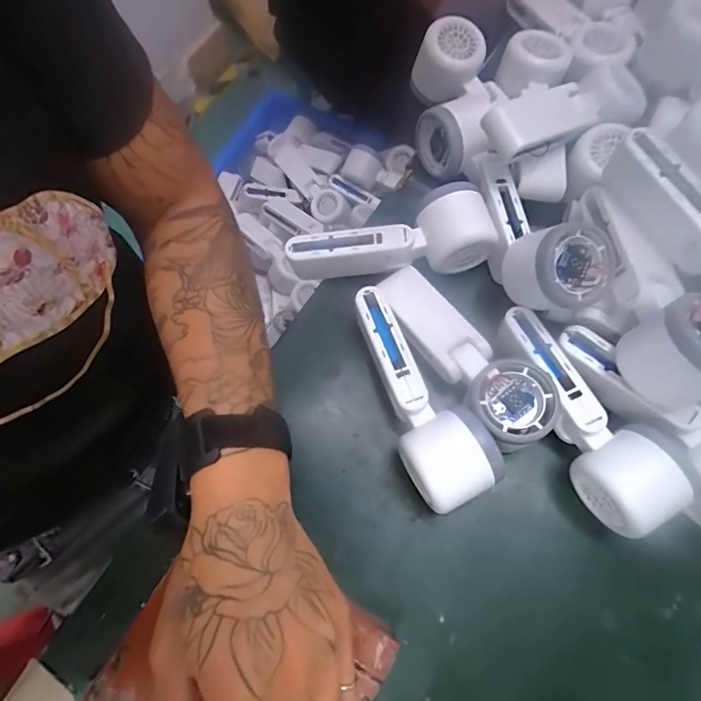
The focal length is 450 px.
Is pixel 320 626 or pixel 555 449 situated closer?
pixel 320 626

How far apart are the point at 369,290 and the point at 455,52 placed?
8.90 inches

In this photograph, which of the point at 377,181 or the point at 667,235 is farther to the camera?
the point at 377,181

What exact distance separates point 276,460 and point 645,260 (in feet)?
0.920

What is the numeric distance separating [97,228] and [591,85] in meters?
0.386

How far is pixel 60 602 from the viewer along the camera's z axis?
0.439m

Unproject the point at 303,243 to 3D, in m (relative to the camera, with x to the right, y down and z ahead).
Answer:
(-0.038, -0.086, 0.359)

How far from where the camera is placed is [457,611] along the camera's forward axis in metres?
0.304

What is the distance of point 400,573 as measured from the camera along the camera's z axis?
1.023ft

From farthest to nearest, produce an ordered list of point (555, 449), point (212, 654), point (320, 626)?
point (555, 449)
point (320, 626)
point (212, 654)

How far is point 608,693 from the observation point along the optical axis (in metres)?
0.283

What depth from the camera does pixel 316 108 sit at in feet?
2.751

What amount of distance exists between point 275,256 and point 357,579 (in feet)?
1.707

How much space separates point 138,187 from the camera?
294 mm

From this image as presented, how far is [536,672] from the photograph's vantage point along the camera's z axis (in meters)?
0.290

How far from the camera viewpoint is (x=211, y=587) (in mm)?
221

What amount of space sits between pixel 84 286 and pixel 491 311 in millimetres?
329

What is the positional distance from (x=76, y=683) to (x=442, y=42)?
554 millimetres

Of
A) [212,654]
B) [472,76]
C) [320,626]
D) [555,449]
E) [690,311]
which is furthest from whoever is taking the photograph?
[472,76]

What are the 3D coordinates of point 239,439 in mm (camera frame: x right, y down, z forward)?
(-66, 53, 265)

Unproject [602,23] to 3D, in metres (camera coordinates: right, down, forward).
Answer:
(0.219, -0.284, 0.389)

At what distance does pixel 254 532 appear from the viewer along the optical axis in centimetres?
23.9

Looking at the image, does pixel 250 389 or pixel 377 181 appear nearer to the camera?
pixel 250 389
